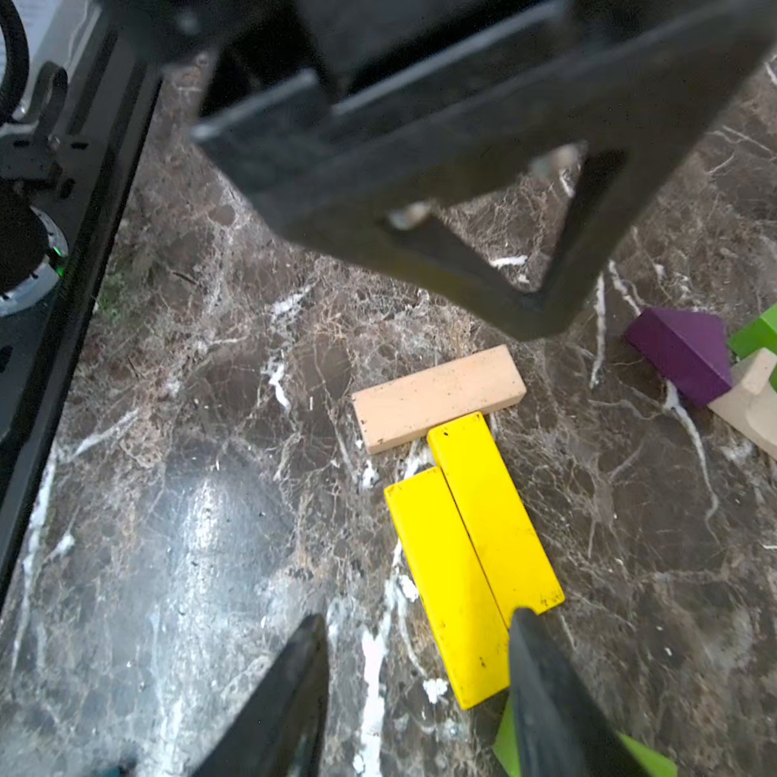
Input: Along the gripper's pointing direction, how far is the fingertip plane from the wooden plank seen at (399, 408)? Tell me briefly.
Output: About 5.2 in, forward only.
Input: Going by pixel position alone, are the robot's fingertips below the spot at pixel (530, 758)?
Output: No.
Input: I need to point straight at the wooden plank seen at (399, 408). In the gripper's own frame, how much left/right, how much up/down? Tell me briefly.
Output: It's 0.4 in to the left and 0.9 in down.
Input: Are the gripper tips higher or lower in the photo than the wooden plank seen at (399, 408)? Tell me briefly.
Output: In the photo, the gripper tips appear lower than the wooden plank seen at (399, 408).
